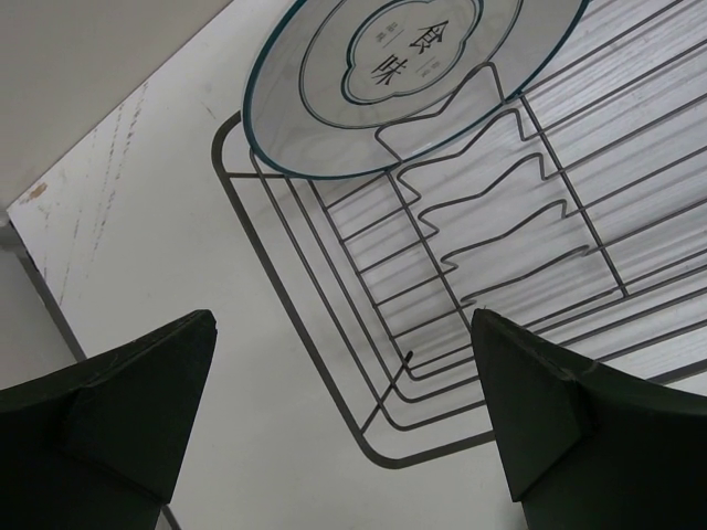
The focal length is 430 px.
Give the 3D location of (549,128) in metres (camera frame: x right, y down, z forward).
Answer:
(0.142, -0.105, 0.316)

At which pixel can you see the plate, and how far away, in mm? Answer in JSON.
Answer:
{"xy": [409, 77], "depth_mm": 265}

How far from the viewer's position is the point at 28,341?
1.792 feet

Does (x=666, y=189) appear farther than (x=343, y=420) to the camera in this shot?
No

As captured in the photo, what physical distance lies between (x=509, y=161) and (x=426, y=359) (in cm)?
17.7

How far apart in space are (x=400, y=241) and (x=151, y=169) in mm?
263

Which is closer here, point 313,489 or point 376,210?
point 376,210

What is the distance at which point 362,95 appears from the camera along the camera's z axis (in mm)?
263

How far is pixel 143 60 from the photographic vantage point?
39.7 centimetres

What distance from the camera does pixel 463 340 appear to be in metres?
0.365

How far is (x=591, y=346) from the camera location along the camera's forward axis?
0.336m

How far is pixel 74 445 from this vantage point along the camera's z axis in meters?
0.078

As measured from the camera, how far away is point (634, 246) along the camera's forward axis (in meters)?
0.315

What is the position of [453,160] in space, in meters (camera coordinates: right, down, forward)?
(0.077, -0.088, 0.342)

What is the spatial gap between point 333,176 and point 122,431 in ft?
0.803

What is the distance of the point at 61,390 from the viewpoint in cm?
8.1

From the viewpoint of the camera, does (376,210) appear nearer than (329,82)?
No

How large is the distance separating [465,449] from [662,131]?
0.293 metres
